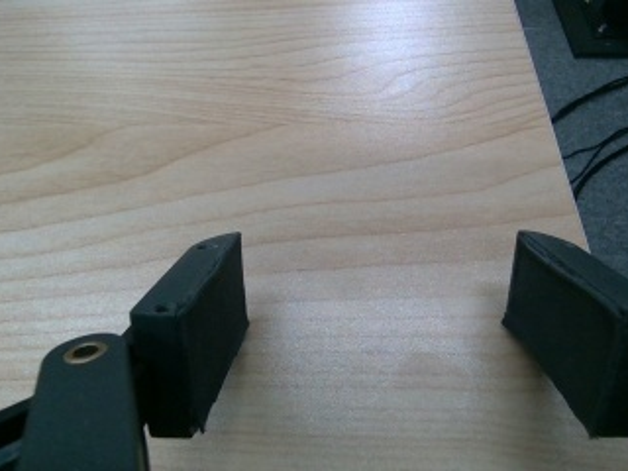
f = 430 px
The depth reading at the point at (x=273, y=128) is 5.6 inches.
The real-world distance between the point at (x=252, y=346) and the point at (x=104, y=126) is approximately 3.8 inches.
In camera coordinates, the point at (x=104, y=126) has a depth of 5.9 inches.
